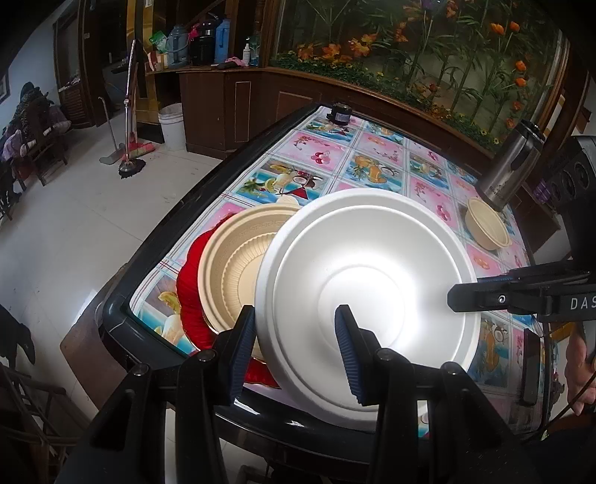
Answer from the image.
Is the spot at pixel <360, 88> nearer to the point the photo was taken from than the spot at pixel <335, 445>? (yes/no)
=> no
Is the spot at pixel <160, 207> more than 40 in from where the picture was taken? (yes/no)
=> yes
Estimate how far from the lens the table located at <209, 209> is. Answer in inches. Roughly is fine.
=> 13 in
